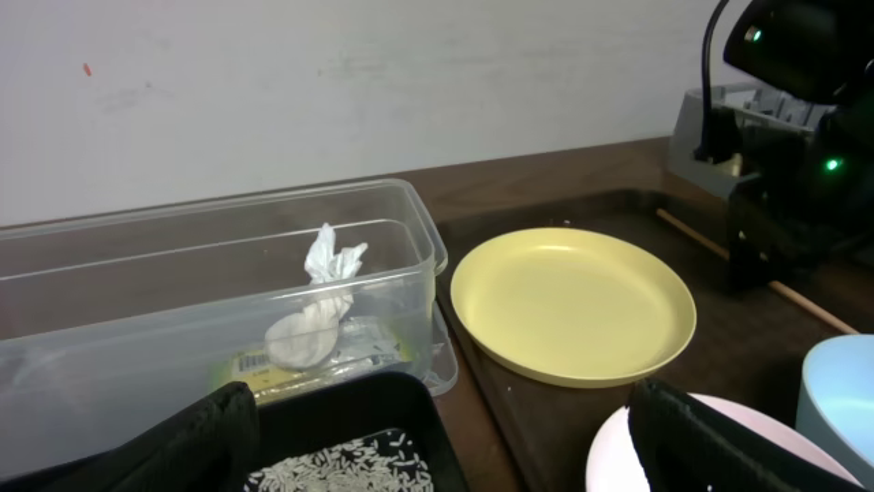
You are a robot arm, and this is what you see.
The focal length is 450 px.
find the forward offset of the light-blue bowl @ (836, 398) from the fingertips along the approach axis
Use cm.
Estimated 12.6 centimetres.

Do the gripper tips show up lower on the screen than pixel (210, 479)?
No.

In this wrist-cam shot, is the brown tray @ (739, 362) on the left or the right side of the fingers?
Right.

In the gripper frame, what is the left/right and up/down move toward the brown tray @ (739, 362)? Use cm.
In gripper coordinates, pointing the fingers straight at the brown tray @ (739, 362) calls for a shift of 20.9 centimetres to the right and 13.5 centimetres down.

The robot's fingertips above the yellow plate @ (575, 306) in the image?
No.

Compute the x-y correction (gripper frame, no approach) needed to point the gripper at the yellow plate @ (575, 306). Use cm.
To center the yellow plate @ (575, 306) on the tool axis, the gripper moves 10.9 centimetres to the right and 13.0 centimetres down.

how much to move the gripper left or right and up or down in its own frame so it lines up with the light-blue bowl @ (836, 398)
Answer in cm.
You'd move 23.7 centimetres to the right and 12.4 centimetres down.

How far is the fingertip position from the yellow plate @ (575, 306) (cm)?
I estimate 28.7 centimetres.

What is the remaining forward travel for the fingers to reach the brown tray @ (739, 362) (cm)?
Close to 17.0 centimetres.

